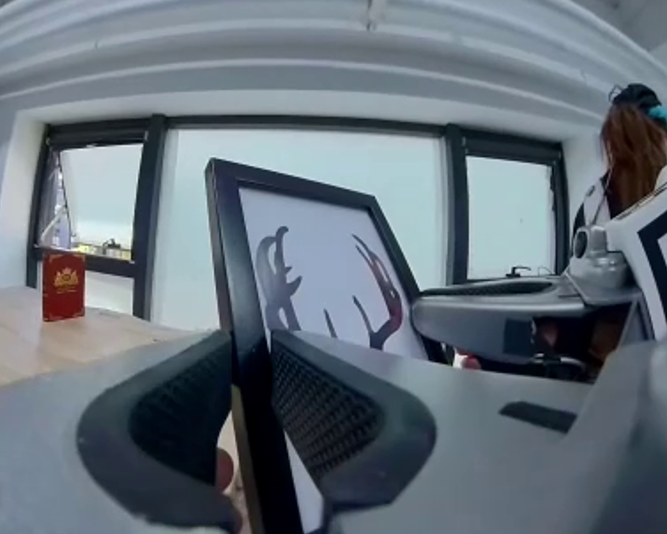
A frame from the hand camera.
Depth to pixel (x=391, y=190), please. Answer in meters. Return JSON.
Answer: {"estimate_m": 1.447}
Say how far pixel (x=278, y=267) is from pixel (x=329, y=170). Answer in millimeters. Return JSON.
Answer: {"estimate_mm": 1344}
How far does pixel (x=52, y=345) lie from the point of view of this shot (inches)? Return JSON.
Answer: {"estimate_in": 21.1}
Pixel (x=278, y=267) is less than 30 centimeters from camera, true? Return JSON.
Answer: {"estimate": true}
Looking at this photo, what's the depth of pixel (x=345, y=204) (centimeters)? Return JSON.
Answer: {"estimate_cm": 18.3}
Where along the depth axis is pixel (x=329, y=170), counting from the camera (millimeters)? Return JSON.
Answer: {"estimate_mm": 1376}
